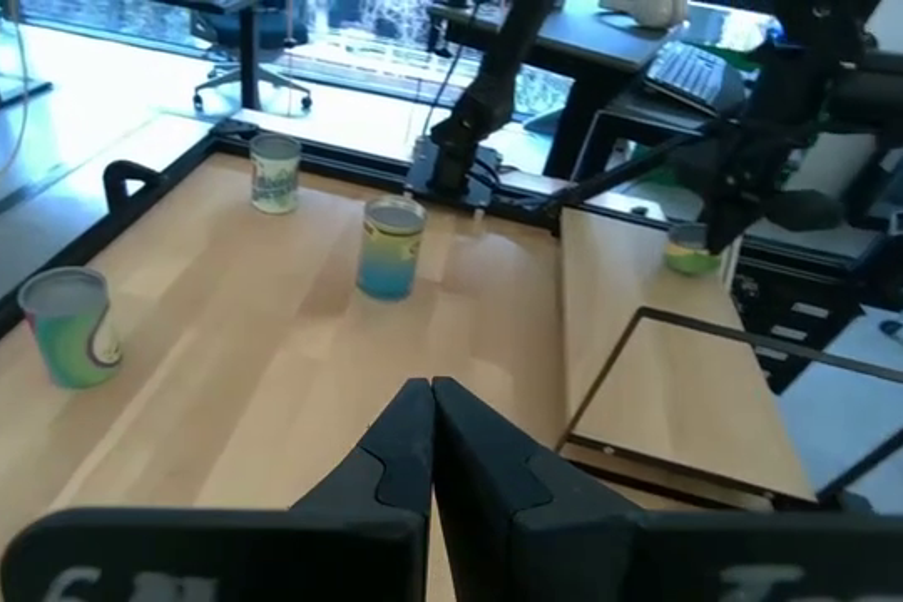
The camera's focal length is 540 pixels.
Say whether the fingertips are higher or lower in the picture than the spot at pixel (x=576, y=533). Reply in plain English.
The fingertips are higher in the picture.
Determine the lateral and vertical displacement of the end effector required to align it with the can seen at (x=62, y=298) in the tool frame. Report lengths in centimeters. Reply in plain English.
Go 26.7 centimetres left and 8.9 centimetres down.
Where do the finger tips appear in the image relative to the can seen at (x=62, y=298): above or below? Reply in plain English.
The finger tips appear below the can seen at (x=62, y=298) in the image.
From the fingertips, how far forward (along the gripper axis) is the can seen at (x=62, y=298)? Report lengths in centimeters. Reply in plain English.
31.8 centimetres.
